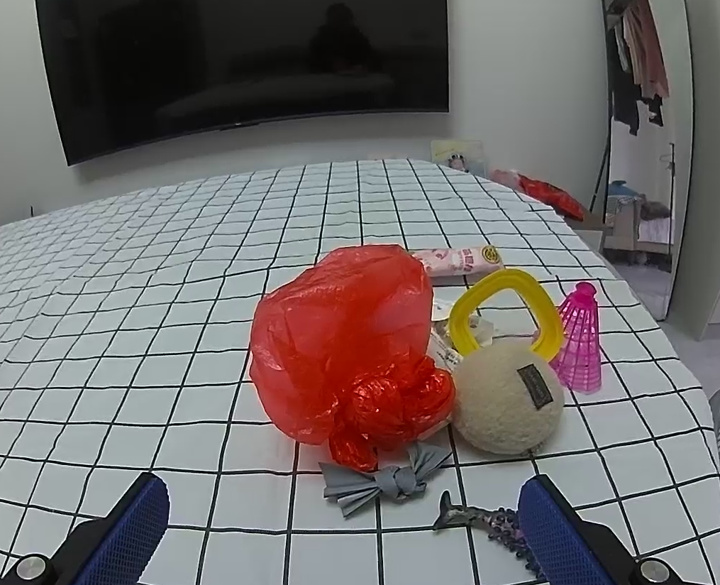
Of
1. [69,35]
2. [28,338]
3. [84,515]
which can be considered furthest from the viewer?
[69,35]

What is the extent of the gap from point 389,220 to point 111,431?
1.257ft

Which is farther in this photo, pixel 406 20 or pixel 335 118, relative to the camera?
pixel 335 118

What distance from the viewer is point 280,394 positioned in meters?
0.19

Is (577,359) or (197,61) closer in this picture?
(577,359)

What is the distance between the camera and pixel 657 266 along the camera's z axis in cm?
147.5

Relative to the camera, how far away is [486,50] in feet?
4.20

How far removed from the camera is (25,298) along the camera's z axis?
0.44m

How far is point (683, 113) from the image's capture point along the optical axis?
1.23 metres

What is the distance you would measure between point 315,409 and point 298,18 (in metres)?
1.37

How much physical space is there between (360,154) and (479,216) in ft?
3.43

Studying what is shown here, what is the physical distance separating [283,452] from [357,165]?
59.0 centimetres

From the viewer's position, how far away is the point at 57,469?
0.23 metres

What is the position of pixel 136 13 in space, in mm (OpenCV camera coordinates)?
(-724, -974, 1106)

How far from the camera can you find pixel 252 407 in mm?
275

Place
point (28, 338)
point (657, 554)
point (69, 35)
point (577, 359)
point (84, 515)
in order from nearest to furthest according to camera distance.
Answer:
point (657, 554) < point (84, 515) < point (577, 359) < point (28, 338) < point (69, 35)

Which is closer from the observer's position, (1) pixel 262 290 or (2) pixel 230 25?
(1) pixel 262 290

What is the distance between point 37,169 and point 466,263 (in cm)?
182.5

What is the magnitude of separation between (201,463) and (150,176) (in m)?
1.53

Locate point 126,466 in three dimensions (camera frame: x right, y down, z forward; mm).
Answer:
(-149, 106, 232)

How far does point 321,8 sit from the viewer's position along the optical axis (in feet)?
3.85

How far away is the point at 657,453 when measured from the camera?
218 millimetres

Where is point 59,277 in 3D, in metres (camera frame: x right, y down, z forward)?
(-0.381, -0.032, 0.462)
